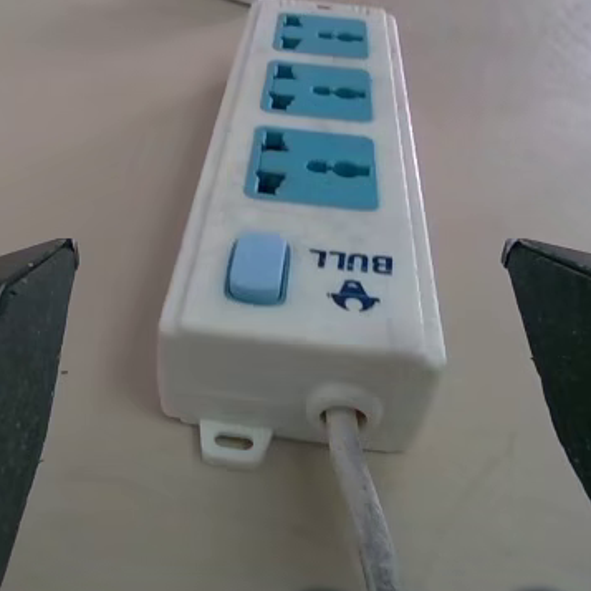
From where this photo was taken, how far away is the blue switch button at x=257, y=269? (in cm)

approximately 13.5 cm

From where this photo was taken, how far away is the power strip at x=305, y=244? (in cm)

approximately 14.5 cm

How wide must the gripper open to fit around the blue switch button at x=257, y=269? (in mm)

approximately 12 mm

